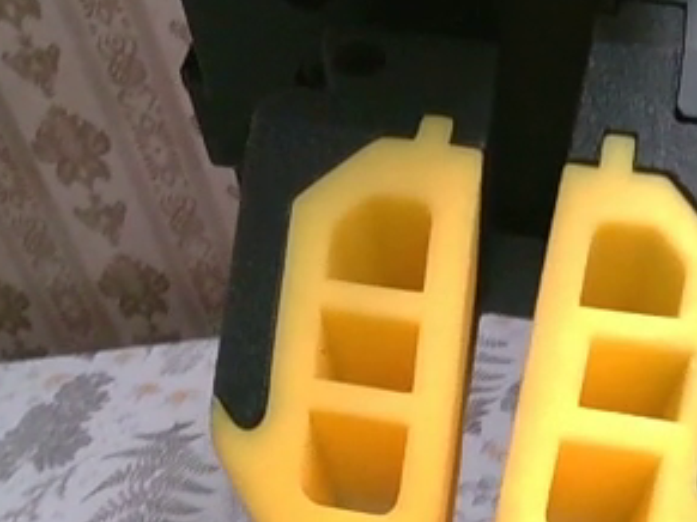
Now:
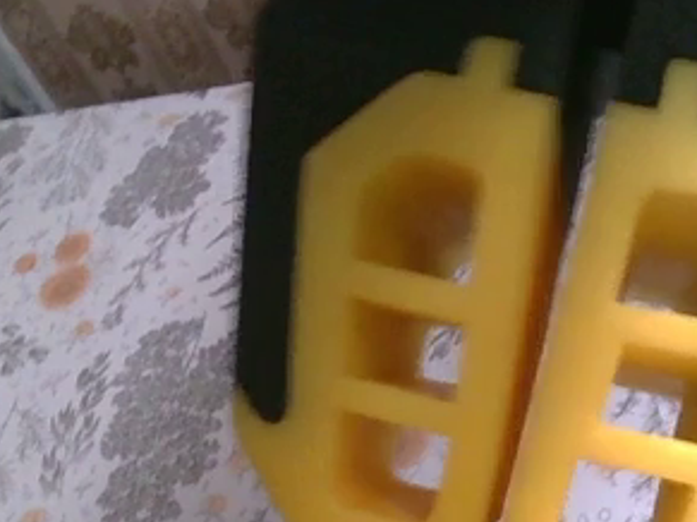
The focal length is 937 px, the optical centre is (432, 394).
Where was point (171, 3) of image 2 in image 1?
[67, 274]
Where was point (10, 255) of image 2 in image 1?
out of view
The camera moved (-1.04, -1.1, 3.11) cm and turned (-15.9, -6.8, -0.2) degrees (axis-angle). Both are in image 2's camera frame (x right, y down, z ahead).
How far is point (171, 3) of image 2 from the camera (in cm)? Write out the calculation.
In image 1: (67, 274)
Lens distortion: small
With the camera's turn undone = (67, 274) rotated by (15.9, 6.8, 0.2) degrees = (169, 2)
Shift in x = 169 − 171 = -2 px, too small to triangulate
Estimated depth ≈ 78.4 cm
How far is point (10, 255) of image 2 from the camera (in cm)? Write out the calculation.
In image 1: out of view, so can't triangulate
Estimated depth ≈ 70.5 cm
